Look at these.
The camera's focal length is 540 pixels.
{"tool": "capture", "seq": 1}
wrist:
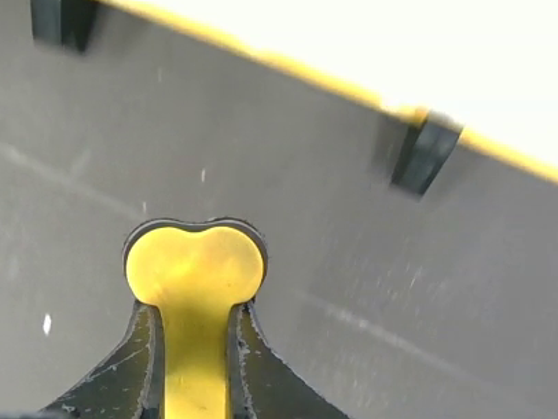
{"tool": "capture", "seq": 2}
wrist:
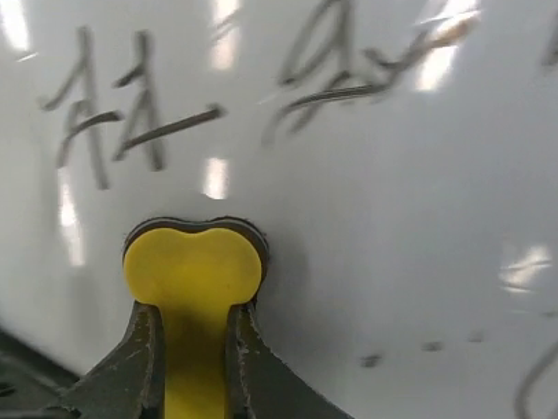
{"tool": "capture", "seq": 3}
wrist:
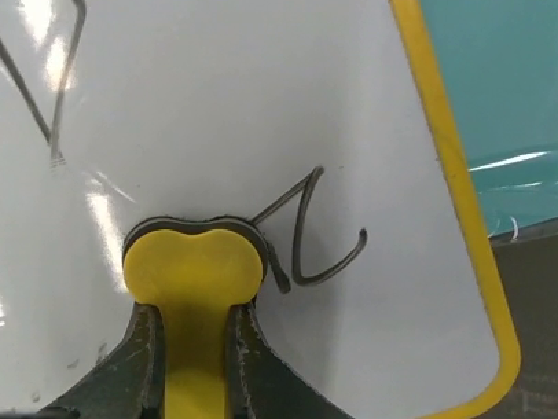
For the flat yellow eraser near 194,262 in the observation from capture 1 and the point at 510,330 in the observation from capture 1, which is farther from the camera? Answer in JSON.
{"estimate": "point at 510,330 in the observation from capture 1"}
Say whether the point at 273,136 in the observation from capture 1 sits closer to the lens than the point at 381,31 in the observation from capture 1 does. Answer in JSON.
{"estimate": false}
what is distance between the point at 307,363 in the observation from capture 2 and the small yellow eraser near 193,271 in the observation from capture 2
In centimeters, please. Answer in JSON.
{"estimate_cm": 5.4}
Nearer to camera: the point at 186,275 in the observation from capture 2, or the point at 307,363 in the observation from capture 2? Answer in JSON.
{"estimate": "point at 186,275 in the observation from capture 2"}
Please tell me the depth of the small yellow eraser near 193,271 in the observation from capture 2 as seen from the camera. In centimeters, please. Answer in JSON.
{"estimate_cm": 12.8}
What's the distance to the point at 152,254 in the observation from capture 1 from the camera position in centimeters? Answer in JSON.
{"estimate_cm": 12.5}
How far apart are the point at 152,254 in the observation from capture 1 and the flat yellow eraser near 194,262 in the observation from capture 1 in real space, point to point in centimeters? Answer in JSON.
{"estimate_cm": 1.0}
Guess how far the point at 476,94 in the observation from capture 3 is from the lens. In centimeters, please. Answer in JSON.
{"estimate_cm": 21.2}
